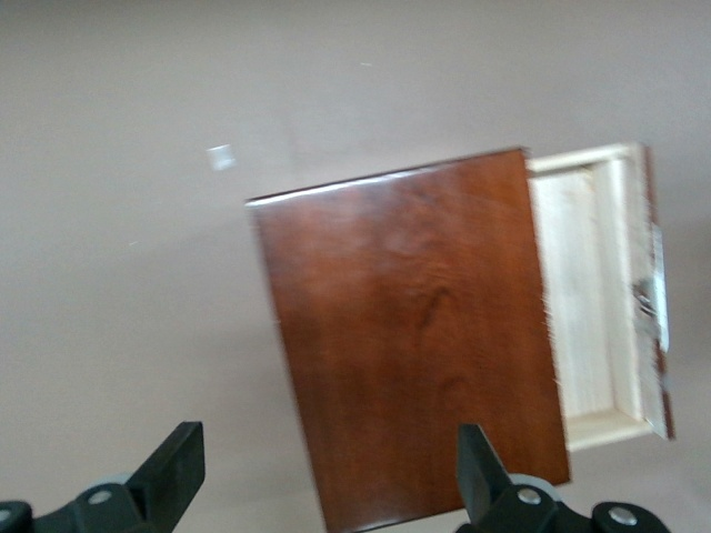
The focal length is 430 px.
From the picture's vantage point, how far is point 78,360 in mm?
594

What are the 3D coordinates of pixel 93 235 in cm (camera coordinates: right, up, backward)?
(-35.6, 4.7, -57.4)

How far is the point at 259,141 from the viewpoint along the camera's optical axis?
0.57m

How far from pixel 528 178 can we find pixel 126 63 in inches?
20.21

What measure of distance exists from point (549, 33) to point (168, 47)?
50.7cm

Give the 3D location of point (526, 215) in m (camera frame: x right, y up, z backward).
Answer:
(0.154, 0.051, -0.397)

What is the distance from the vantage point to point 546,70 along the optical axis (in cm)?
58.7

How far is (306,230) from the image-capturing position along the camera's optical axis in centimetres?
38.6

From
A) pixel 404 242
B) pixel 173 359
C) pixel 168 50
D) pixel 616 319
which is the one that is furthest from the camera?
pixel 173 359

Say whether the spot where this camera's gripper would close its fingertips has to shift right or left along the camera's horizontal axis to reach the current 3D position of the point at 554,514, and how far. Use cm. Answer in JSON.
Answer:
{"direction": "right", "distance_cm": 5.6}

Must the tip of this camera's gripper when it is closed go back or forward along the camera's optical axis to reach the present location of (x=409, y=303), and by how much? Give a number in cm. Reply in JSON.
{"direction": "forward", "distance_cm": 23.7}

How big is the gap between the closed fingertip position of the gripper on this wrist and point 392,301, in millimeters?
241

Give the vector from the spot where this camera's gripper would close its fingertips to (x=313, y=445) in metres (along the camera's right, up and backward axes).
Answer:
(-0.033, -0.106, -0.249)

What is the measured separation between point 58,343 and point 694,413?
3.128ft

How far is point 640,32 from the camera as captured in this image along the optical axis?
58.9 cm

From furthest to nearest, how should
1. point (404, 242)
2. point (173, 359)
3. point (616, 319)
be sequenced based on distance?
1. point (173, 359)
2. point (616, 319)
3. point (404, 242)

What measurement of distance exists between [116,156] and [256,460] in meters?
0.47

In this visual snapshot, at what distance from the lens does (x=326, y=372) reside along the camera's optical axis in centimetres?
40.5

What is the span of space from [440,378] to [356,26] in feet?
1.50

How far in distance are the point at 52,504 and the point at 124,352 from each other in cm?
25.2

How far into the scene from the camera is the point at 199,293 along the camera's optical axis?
1.950ft

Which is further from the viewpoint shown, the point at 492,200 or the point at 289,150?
the point at 289,150

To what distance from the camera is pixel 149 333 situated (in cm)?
59.6

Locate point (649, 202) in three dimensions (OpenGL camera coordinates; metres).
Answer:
(0.297, 0.070, -0.436)

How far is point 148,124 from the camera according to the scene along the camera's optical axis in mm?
560

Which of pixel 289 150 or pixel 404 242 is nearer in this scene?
pixel 404 242
